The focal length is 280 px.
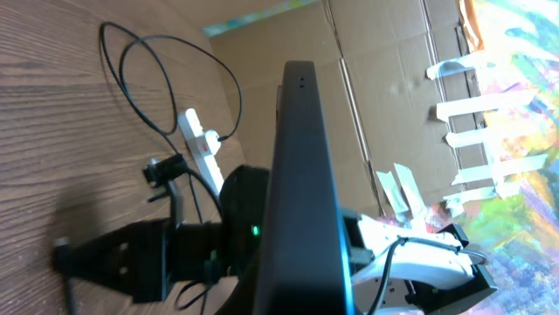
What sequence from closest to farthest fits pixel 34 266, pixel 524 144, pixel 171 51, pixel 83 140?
pixel 34 266 < pixel 83 140 < pixel 171 51 < pixel 524 144

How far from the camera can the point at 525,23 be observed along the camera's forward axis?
926mm

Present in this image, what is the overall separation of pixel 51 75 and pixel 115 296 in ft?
1.178

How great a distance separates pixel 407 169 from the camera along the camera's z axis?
1031mm

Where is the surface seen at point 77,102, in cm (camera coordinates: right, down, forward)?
(-24.8, -6.7, 34.3)

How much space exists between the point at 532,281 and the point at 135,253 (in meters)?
1.389

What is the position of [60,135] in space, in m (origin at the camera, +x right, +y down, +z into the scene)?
(-0.240, -0.025, 0.307)

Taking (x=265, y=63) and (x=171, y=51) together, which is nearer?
(x=171, y=51)

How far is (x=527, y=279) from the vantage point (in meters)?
1.052

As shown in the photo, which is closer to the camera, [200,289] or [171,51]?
[200,289]

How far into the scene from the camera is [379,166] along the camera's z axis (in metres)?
1.038

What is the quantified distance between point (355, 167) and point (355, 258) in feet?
2.596

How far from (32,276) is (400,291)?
44.4 cm

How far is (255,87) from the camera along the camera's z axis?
1.039 meters

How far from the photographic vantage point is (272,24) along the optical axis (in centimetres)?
100.3

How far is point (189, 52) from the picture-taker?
788mm

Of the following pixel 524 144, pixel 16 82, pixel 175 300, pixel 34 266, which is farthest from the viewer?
pixel 524 144

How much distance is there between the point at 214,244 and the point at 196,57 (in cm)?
70.4

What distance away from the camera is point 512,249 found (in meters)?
1.042

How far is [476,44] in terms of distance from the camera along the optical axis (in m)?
0.948

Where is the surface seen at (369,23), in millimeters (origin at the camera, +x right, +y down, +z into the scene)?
(308, -462, 970)

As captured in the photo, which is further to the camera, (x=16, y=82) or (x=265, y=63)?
(x=265, y=63)

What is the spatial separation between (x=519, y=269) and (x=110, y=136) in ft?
4.529
